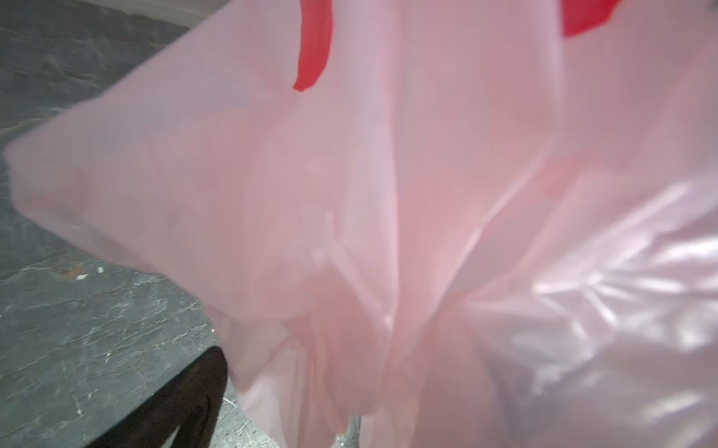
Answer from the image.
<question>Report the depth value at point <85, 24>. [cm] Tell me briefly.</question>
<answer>From the viewpoint of this photo, point <85, 24> is 26.3 centimetres away.</answer>
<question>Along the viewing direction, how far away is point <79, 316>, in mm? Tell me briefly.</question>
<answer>From where the picture was taken, point <79, 316> is about 238 millimetres away.</answer>
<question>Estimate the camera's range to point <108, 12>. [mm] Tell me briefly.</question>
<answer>The z-distance from the camera to point <108, 12> is 274 millimetres.</answer>
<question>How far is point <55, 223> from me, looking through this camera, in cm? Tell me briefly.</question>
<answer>The camera is separated from point <55, 223> by 23.7 centimetres.</answer>
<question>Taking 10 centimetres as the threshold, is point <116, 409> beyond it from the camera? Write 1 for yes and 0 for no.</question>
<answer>1</answer>
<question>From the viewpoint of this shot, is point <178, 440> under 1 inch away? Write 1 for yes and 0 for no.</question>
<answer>0</answer>
